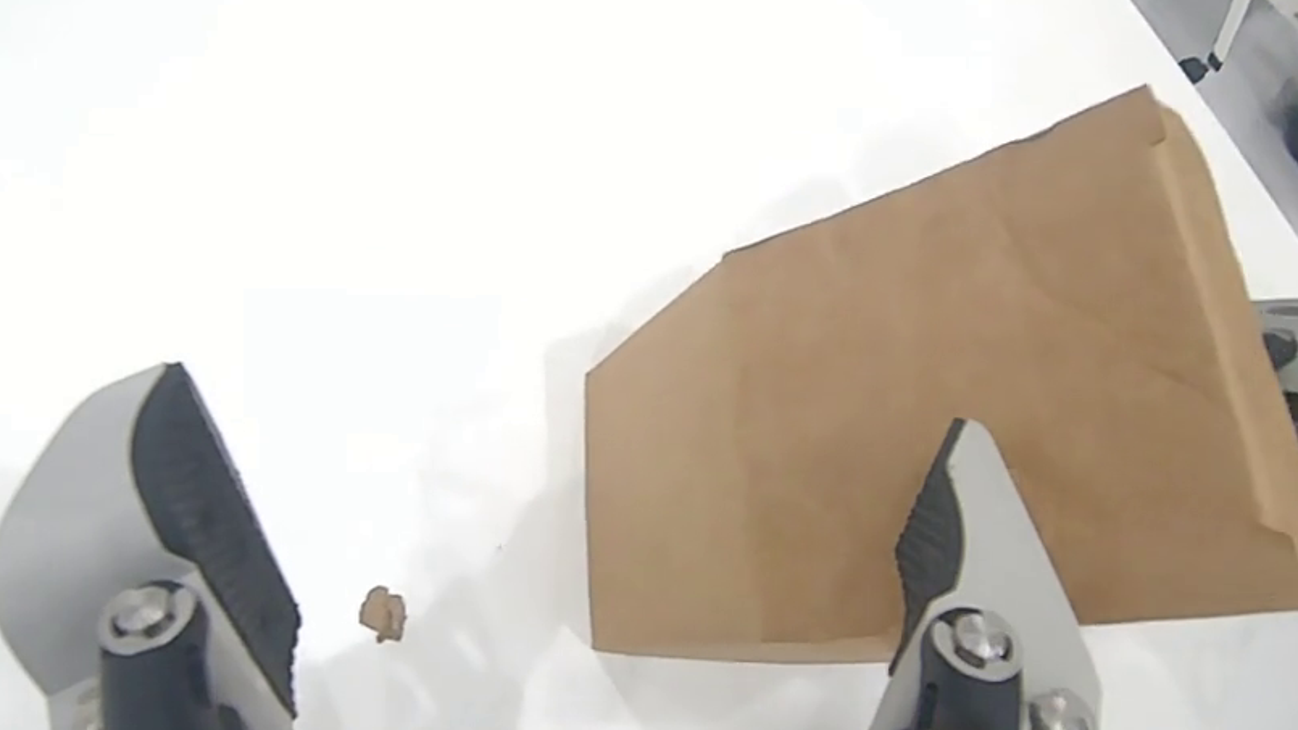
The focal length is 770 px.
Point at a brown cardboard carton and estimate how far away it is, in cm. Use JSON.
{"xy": [1058, 287], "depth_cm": 12.7}
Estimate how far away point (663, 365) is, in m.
0.20
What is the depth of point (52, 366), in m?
0.18
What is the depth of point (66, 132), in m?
0.20
